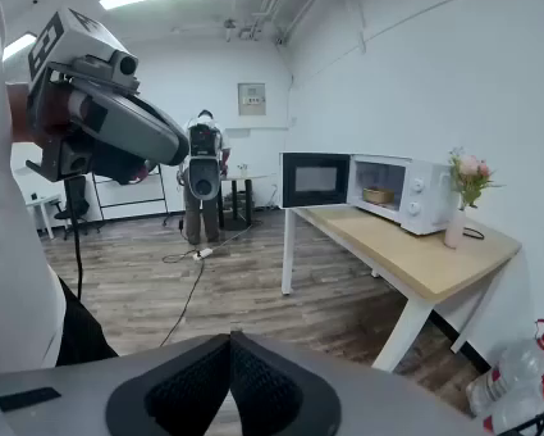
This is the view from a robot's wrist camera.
1. Depth of the spot at (256, 187) from the viewer in m?
3.49 m
2. What's the camera's distance to the spot at (264, 331) in m?
1.07 m
3. distance camera the spot at (400, 144)
(Unit: m)
1.45 m
4. In terms of depth, which comes first from the camera: the spot at (156, 158) or the spot at (206, 86)?
the spot at (156, 158)
5. Need depth of the spot at (206, 230) from the camera. (Unit: m)
2.27 m
